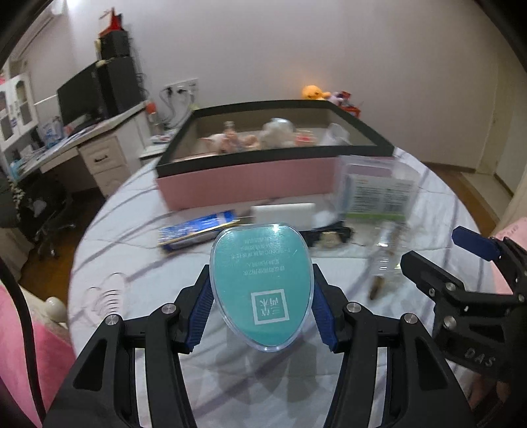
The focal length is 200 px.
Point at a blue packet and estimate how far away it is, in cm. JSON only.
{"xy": [202, 229], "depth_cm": 17.3}
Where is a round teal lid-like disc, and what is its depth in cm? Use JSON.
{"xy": [260, 266], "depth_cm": 8.2}
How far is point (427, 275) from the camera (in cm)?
8.8
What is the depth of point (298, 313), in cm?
7.1
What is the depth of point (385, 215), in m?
0.17
